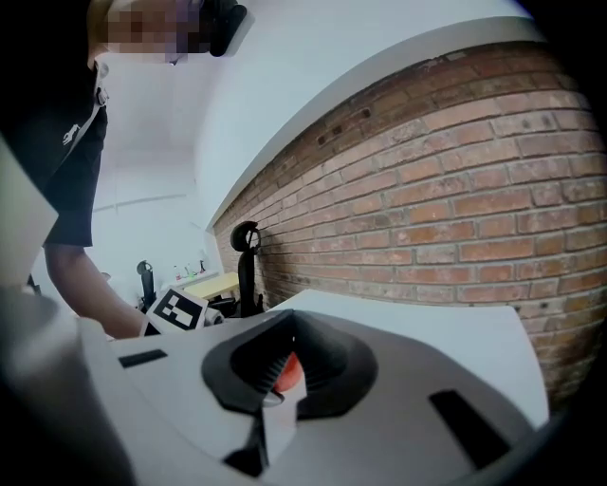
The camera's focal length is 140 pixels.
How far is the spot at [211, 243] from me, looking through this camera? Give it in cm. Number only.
194.6
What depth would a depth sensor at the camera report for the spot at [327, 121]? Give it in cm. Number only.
43.2
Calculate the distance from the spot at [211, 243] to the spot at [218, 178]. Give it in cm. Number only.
129.0
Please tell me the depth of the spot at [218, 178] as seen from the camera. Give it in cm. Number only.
99.8
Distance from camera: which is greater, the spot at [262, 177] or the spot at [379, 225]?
spot at [262, 177]
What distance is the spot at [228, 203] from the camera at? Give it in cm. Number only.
111.3
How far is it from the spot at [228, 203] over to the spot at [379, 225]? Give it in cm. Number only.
114.8
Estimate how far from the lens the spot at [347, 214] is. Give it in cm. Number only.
47.4
